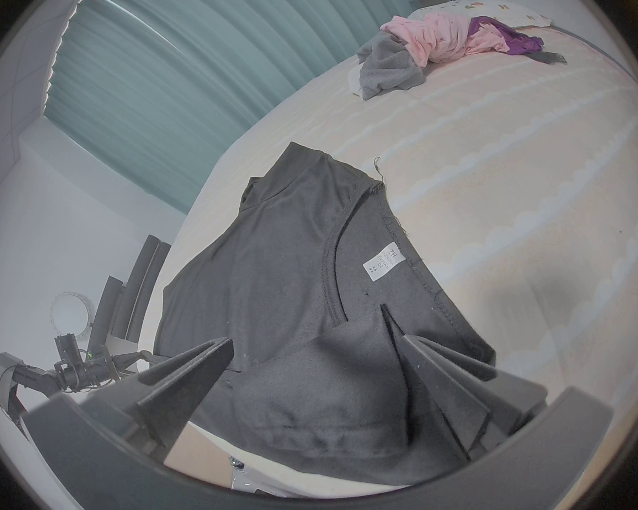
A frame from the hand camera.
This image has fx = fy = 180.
<question>What is the depth value of pixel x=174, y=143?
[1] 1.30 m
[2] 0.60 m</question>
<answer>[1] 1.30 m</answer>
<question>Quick one: depth of pixel x=338, y=97?
[1] 1.13 m
[2] 0.23 m
[3] 0.66 m
[4] 0.39 m</question>
<answer>[4] 0.39 m</answer>
<question>Let me know how far beyond pixel x=466, y=223 pixel x=421, y=205 sits along the viewing direction.
[1] 0.05 m
[2] 0.03 m</question>
<answer>[2] 0.03 m</answer>
<question>Pixel x=283, y=96: more than 2 m from the lens or not?
[1] Yes
[2] No</question>
<answer>[2] No</answer>
